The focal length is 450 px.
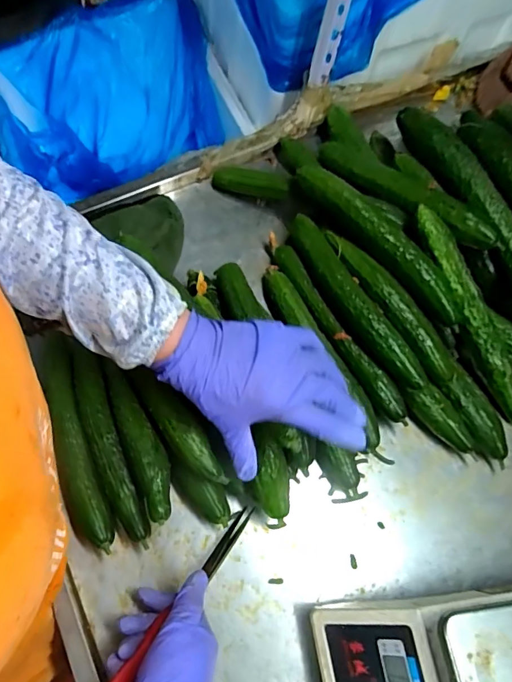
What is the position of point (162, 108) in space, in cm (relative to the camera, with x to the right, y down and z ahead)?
(-19.2, -44.0, 93.8)

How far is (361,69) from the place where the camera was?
0.700m

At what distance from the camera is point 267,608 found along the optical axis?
418 millimetres

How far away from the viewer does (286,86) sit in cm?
67.5

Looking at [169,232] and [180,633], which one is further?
[169,232]

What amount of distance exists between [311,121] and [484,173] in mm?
236

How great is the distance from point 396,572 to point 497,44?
0.740 meters

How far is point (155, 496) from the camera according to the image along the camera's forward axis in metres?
0.389

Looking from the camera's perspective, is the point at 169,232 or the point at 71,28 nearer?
the point at 169,232

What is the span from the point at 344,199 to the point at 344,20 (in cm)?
22.7

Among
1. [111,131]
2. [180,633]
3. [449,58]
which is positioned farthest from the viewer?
[111,131]

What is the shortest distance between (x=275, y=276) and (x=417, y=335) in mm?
170

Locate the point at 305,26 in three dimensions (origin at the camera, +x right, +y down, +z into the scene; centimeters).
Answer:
(4.9, -36.1, 61.4)

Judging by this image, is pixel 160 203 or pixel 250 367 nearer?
pixel 250 367

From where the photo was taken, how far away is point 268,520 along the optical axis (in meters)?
0.453

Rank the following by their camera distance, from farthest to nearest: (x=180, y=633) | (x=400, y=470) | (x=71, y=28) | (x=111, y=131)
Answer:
(x=111, y=131) > (x=71, y=28) > (x=400, y=470) > (x=180, y=633)

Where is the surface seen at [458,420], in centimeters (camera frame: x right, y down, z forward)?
(20.9, 9.0, 50.6)

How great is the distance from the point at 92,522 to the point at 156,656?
5.56 inches

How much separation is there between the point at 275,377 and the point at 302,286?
212 mm

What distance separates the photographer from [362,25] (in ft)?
2.122

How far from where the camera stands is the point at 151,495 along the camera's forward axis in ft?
1.279

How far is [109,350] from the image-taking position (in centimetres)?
35.5

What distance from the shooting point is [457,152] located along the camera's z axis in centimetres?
56.9
